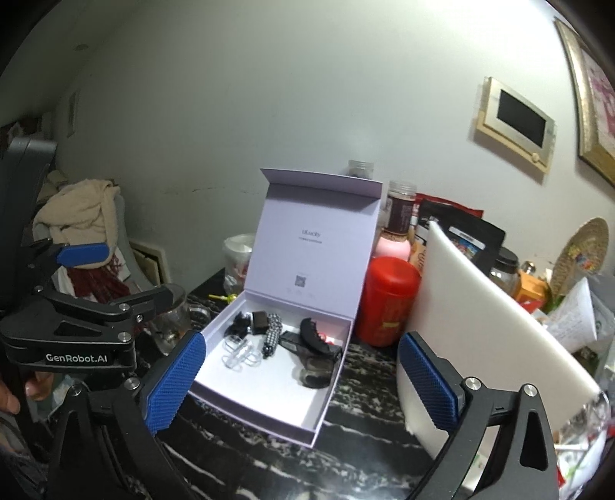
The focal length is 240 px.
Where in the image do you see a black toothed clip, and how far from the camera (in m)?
(314, 337), 0.362 m

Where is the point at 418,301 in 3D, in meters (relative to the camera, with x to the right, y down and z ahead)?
(0.189, 0.063, 0.353)

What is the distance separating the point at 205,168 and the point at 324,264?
0.53 m

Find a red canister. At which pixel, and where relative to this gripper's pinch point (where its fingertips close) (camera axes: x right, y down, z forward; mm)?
(388, 299), offset (138, 25, 240)

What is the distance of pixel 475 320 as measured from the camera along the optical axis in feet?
0.62

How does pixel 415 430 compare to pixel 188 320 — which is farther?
pixel 188 320

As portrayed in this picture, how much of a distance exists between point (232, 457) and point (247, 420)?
0.06m

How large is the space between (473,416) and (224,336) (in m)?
0.43

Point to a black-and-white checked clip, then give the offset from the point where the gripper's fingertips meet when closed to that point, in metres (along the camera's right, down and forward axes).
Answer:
(272, 334), offset (-0.053, 0.086, 0.260)

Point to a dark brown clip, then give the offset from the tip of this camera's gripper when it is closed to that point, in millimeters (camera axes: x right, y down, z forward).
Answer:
[317, 369], offset (19, 120, 194)

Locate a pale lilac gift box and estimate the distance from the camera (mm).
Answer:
[282,399], 315 mm

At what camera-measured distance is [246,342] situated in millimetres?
409

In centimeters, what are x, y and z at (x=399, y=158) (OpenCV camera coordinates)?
(22.2, -23.9, 47.6)

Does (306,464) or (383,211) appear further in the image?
(383,211)

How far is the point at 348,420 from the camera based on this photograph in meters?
0.29

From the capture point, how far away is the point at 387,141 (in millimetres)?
471

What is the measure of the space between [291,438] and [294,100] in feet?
2.29

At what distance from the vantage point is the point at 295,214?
448mm

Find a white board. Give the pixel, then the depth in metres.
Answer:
(484,330), 0.173 metres

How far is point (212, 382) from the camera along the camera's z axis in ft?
1.07

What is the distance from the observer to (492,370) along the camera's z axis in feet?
0.51

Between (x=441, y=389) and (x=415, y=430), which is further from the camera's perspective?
(x=415, y=430)

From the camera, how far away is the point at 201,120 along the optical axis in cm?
61.1
